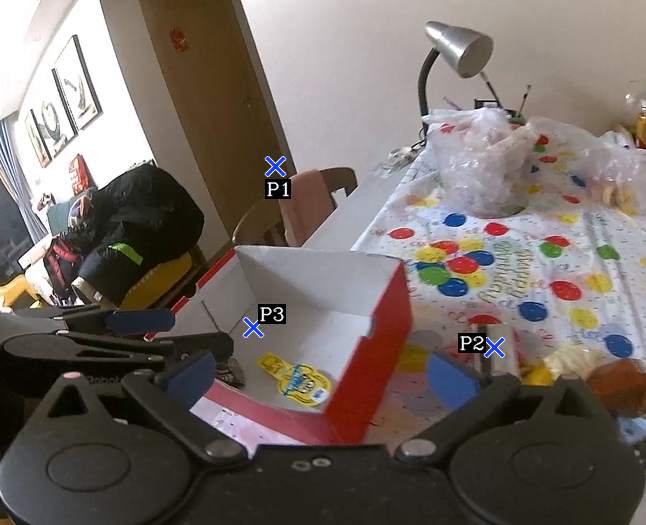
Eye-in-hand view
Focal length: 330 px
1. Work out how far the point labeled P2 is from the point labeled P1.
2731mm or so.
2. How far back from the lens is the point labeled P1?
Somewhere near 2799mm.
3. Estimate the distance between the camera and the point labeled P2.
Looks like 301mm.
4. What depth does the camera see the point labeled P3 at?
Approximately 501mm.
